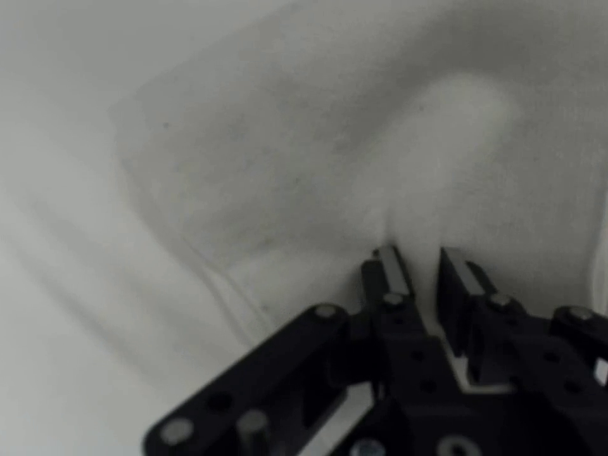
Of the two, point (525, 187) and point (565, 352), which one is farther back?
Point (525, 187).

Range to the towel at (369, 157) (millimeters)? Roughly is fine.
About 162mm.

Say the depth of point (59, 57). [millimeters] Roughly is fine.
About 169mm.

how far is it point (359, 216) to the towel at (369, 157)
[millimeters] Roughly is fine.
About 21mm.

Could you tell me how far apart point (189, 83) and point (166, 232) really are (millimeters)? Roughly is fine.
About 57mm.

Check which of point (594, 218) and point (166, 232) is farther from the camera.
Point (166, 232).

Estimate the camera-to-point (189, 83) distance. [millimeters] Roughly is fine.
About 168mm.

